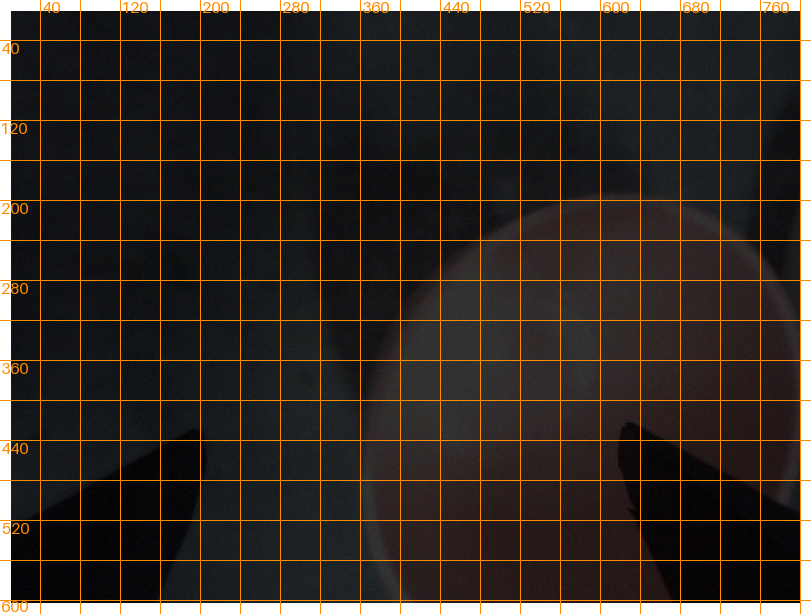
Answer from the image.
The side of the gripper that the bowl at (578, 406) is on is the right.
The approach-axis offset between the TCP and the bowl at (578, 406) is 62 millimetres.
